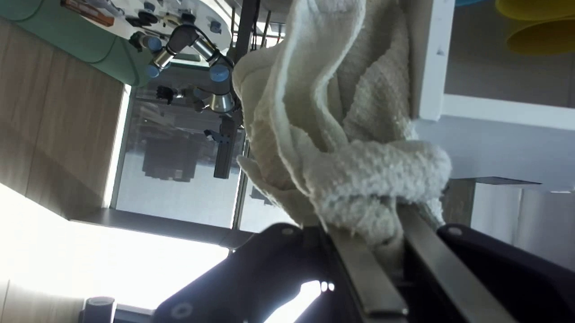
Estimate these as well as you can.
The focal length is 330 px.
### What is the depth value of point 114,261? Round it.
Approx. 3.3 m.

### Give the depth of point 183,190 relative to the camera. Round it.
Approx. 3.6 m.

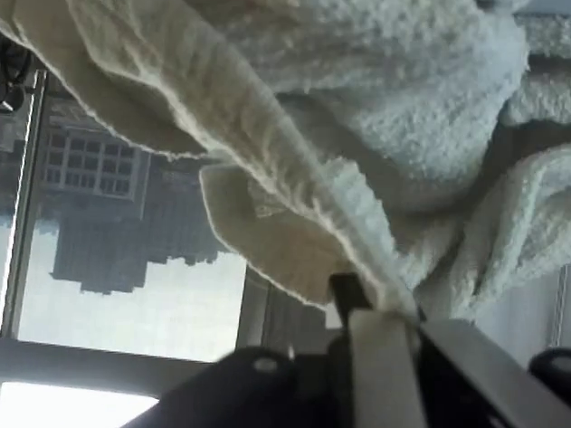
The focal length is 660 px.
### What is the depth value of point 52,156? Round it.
Approx. 3.3 m.

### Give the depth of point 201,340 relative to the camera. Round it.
Approx. 3.3 m.

